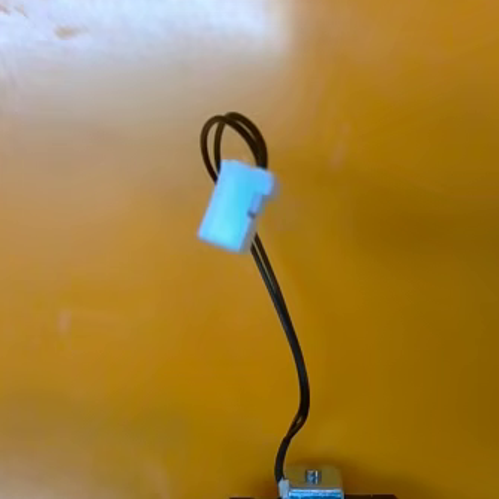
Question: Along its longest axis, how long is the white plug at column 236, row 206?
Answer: 1.4 centimetres

